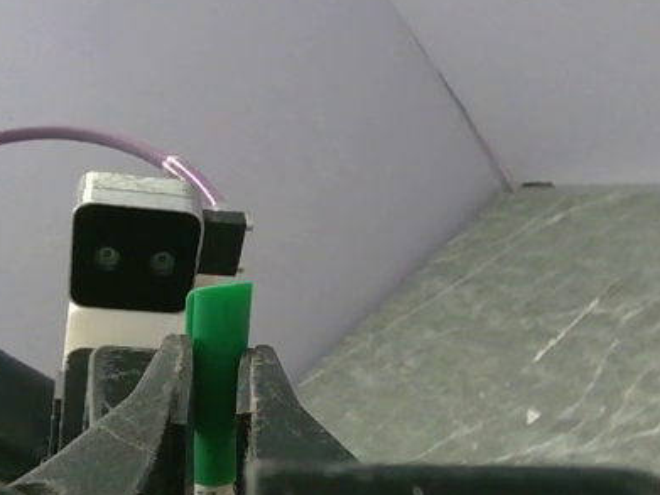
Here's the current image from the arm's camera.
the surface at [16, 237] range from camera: 71.9 centimeters
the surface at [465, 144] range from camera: 93.5 centimeters
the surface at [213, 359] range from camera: 13.0 centimeters
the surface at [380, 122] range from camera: 88.4 centimeters
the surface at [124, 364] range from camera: 21.3 centimeters
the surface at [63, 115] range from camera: 73.1 centimeters
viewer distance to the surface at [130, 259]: 23.6 centimeters
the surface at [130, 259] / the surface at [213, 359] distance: 11.6 centimeters
